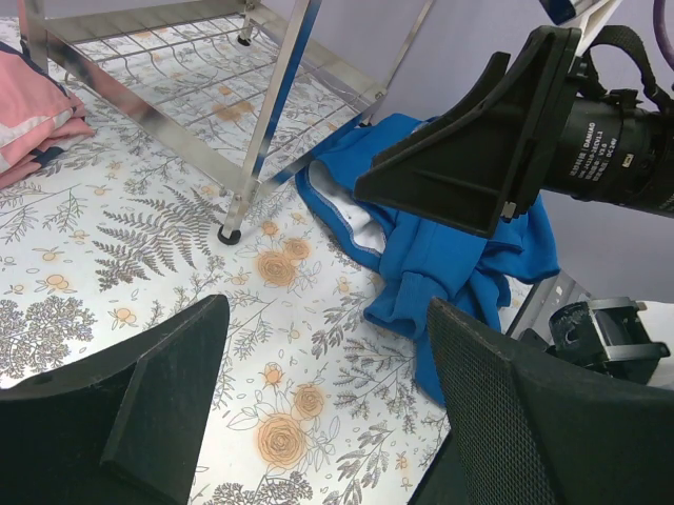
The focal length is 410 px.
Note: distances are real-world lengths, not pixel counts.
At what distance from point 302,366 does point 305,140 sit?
35.9cm

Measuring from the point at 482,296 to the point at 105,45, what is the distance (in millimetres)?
557

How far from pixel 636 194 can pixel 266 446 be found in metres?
0.300

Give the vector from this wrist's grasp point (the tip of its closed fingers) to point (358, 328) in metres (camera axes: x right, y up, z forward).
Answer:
(0.032, -0.057, 0.279)

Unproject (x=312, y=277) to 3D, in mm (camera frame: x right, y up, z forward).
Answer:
(-18, -22, 446)

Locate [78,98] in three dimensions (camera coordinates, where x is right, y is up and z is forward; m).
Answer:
(-0.265, 0.168, 0.432)

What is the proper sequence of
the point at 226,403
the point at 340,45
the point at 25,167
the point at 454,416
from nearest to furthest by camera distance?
the point at 454,416, the point at 226,403, the point at 25,167, the point at 340,45

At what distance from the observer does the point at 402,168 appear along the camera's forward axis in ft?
0.735

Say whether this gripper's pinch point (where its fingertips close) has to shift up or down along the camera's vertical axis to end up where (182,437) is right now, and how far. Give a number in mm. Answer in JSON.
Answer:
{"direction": "down", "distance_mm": 29}

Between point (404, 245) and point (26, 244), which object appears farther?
point (404, 245)

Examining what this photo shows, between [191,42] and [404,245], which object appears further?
[191,42]

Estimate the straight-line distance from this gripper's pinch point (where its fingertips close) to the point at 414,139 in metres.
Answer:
0.121

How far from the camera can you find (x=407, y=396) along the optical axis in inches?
15.76

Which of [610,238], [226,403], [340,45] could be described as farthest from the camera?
[340,45]

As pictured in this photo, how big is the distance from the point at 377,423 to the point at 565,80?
11.86 inches

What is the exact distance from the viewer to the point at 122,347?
0.095 meters

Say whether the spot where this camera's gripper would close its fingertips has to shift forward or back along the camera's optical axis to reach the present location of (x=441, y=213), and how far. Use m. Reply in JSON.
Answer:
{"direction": "forward", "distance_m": 0.077}

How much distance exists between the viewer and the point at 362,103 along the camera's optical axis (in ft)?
2.219

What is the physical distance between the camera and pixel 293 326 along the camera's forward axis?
1.301 ft

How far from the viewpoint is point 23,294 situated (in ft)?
1.028

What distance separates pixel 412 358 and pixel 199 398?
34.4 centimetres

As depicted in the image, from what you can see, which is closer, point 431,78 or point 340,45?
point 431,78

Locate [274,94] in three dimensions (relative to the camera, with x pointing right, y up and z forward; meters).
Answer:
(-0.041, 0.122, 0.310)

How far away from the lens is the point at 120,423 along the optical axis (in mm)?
75

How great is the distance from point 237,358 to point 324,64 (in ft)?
1.720

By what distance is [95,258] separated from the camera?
356mm

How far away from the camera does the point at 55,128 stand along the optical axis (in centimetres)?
39.1
